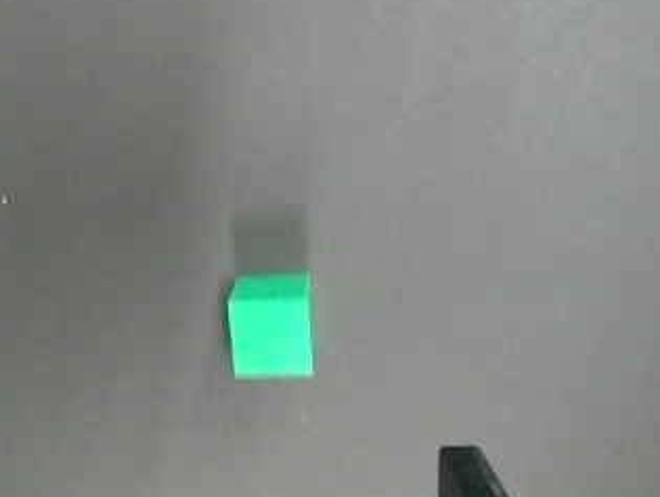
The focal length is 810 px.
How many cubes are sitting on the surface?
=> Just one
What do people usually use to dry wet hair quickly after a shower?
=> A hair dryer
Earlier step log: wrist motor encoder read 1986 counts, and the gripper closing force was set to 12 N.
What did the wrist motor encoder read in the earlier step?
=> 1986 counts
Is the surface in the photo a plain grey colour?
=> Yes, the surface is plain grey.
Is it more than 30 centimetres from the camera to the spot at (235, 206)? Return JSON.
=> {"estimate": true}
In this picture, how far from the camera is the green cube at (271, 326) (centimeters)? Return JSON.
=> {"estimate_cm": 35.6}
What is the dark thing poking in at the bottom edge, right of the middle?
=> A black gripper fingertip
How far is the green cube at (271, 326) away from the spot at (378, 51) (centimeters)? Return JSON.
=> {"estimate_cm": 12.9}
